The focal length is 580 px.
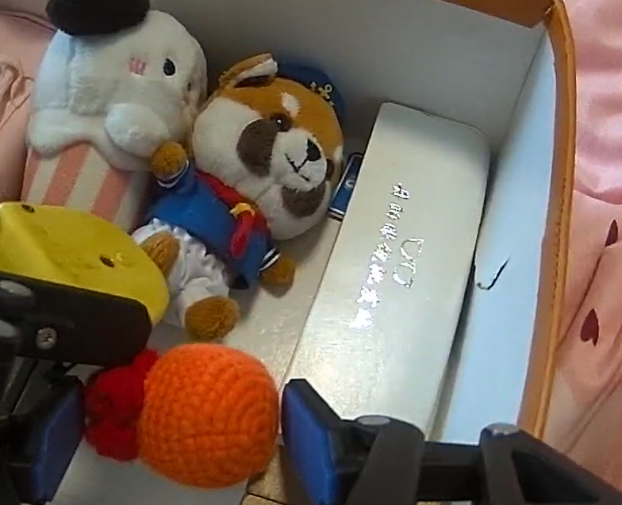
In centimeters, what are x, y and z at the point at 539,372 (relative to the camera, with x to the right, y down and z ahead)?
(5.3, 2.7, 12.6)

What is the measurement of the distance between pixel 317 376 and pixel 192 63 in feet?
0.44

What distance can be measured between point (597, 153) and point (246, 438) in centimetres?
24.7

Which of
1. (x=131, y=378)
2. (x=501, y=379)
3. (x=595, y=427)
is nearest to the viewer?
(x=131, y=378)

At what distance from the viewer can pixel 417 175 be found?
9.94 inches

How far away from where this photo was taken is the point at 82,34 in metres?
0.20

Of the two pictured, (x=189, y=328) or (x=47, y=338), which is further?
(x=189, y=328)

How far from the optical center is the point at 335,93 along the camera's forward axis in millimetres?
261

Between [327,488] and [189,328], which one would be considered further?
[189,328]

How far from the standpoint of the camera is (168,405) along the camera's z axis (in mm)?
127

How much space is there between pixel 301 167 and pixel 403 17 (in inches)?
2.84

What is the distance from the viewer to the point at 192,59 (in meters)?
0.23

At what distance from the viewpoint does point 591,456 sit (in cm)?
18.0

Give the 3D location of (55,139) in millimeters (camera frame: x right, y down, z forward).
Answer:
(-97, -44, 211)

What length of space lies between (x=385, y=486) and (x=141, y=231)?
0.17 metres

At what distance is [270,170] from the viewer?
0.737 feet

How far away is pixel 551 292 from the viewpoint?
0.14m

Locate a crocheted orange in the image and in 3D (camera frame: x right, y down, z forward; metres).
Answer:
[203,415], at (-0.023, 0.036, 0.126)
